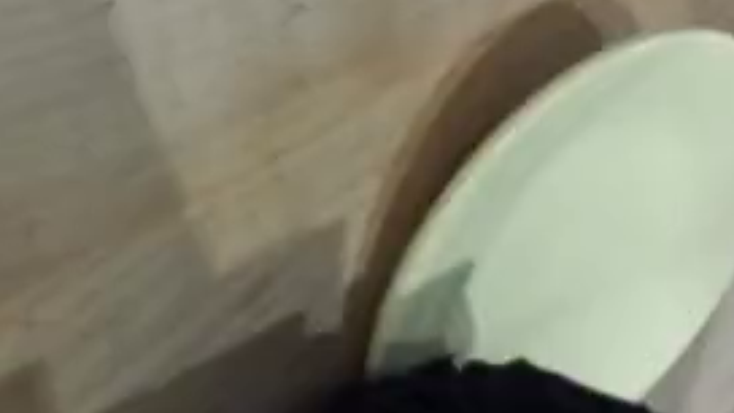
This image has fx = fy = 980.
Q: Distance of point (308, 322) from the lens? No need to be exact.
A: Roughly 7 in from the viewpoint.
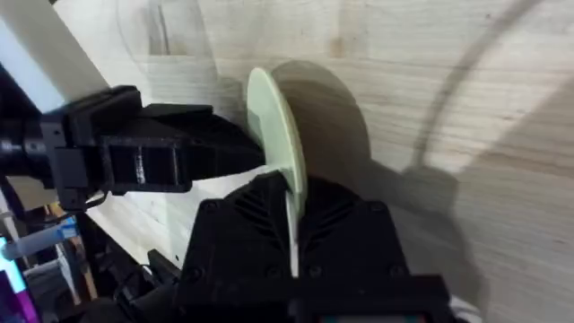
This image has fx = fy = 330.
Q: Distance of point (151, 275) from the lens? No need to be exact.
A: Roughly 21 in from the viewpoint.
